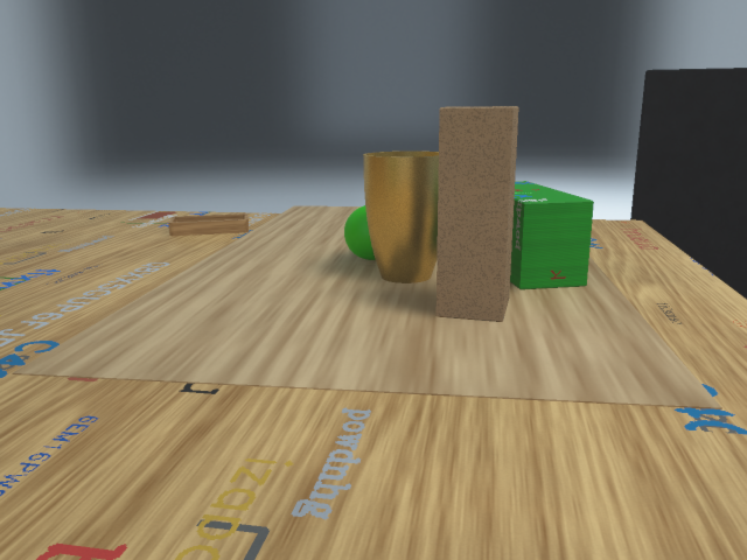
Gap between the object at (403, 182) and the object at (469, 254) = 23 mm
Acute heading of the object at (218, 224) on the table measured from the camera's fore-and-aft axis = 79 deg
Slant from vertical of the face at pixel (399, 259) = 14 deg
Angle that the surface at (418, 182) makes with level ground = 89 deg
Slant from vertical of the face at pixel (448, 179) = 0 deg
